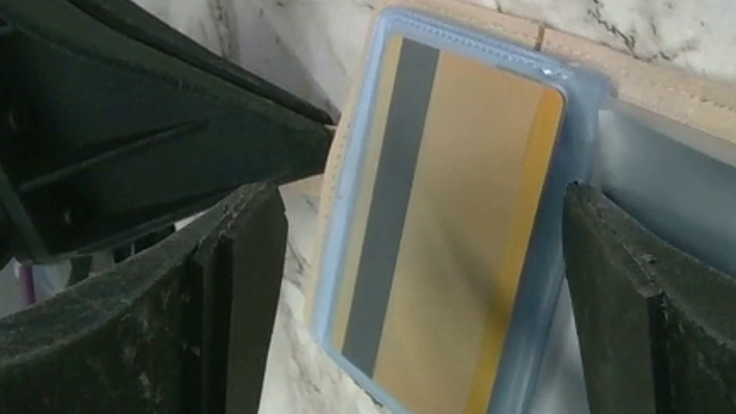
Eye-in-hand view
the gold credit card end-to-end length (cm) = 8.4
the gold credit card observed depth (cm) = 16.4
